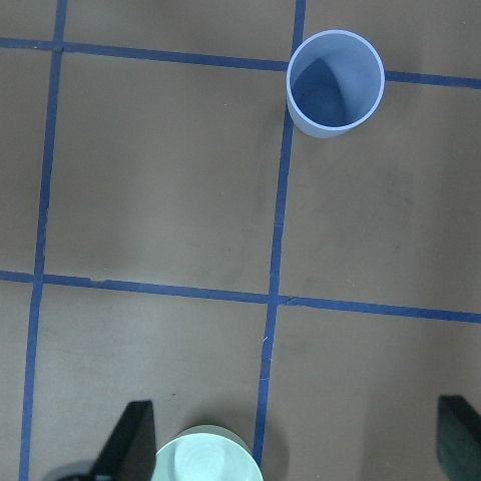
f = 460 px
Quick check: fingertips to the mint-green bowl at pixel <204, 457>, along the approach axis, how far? 12.2 in
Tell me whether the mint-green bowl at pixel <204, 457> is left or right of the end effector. left
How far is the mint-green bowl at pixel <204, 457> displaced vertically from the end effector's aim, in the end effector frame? 7.8 in down
